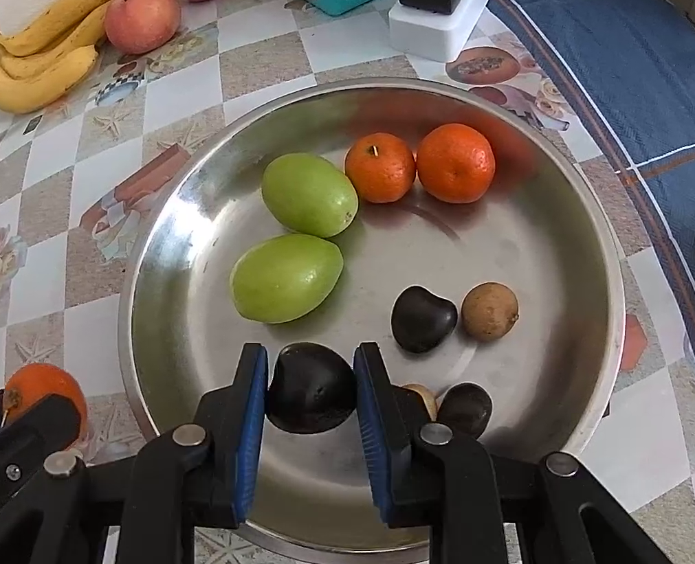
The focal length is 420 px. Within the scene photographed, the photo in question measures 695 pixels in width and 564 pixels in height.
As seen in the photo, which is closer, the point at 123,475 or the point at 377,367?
the point at 123,475

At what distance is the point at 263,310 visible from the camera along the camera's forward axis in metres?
0.183

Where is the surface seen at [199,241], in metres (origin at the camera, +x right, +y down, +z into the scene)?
(-0.080, -0.021, 0.219)

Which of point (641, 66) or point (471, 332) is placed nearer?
point (471, 332)

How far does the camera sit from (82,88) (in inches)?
12.46

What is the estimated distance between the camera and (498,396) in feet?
0.585

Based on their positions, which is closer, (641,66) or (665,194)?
(665,194)

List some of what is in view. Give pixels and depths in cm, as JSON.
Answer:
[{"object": "round shiny steel tray", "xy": [170, 257], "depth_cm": 20.8}]

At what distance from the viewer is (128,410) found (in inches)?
7.95

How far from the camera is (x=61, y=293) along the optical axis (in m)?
0.236

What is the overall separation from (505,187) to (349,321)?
0.105 metres

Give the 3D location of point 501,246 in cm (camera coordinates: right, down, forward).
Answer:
(7.7, -1.7, 20.1)

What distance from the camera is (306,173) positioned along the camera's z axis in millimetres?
193

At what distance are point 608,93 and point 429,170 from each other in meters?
0.157

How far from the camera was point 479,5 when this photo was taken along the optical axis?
0.823ft

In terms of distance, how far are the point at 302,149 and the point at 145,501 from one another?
0.203 m

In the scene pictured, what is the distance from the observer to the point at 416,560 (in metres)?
0.132

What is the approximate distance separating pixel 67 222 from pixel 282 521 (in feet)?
0.812
